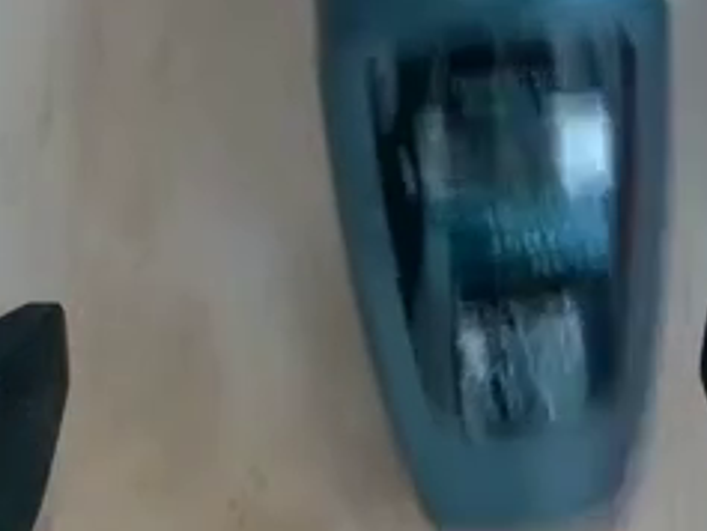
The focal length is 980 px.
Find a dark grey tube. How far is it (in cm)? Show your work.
Location: (487, 168)
Edges: (329, 121), (666, 97)
Apparent span = sqrt((666 - 329)**2 + (121 - 97)**2) = 338 px
Physical span ~ 4.2 cm
Distance from the camera = focal length * physical span / apparent span = 980 * 4.2 / 338 = 12.2 cm
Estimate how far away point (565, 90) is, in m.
0.116
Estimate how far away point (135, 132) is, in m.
0.157
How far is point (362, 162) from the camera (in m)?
0.121
